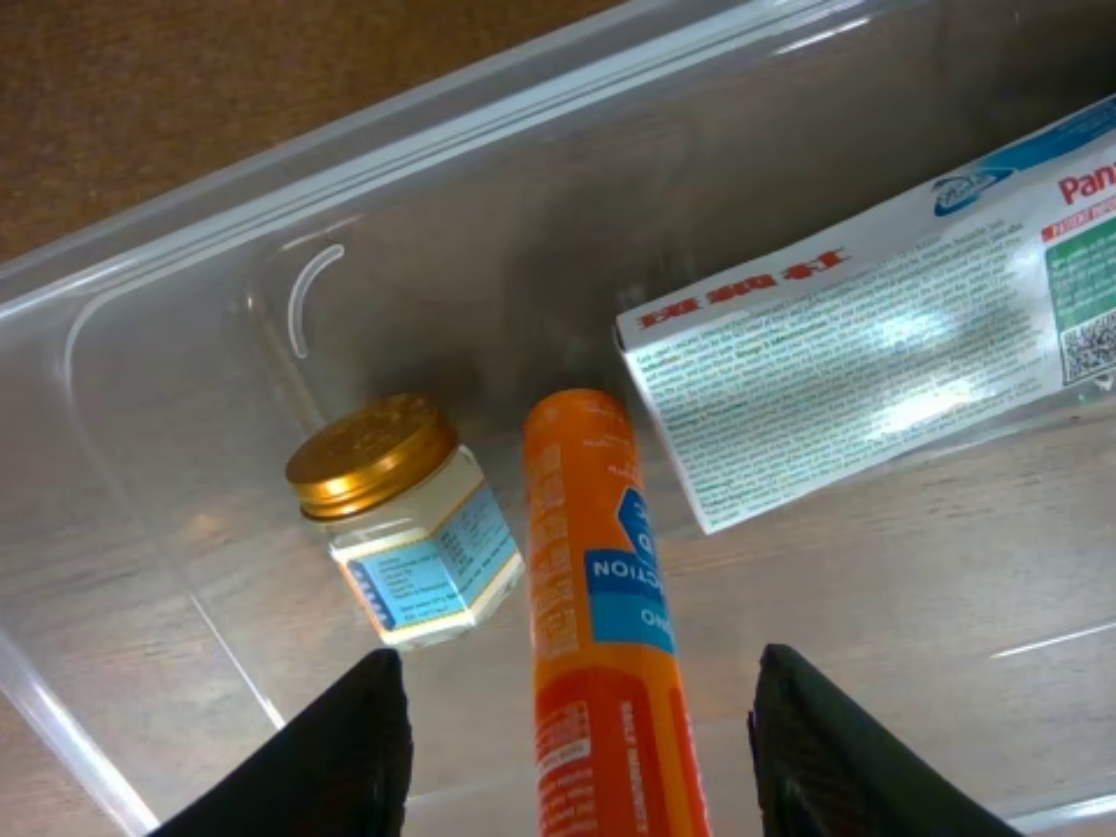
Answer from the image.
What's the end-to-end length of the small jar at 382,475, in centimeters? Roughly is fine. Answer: 6 centimeters
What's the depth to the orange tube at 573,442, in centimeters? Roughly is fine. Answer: 17 centimeters
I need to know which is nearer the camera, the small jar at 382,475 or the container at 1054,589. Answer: the small jar
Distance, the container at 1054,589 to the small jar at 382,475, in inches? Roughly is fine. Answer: 8 inches
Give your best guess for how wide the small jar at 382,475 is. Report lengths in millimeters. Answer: 37 millimeters
